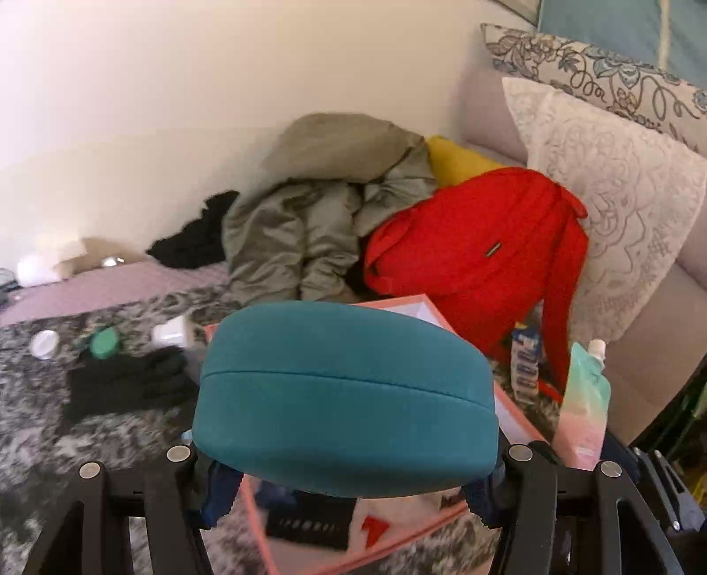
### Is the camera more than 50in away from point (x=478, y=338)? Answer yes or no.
no

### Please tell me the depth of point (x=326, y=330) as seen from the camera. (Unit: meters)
about 0.07m

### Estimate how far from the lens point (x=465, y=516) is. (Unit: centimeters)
about 31cm

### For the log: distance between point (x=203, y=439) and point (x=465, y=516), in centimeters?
about 43cm

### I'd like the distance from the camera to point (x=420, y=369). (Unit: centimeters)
about 6cm

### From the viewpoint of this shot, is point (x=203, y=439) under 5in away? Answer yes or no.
yes

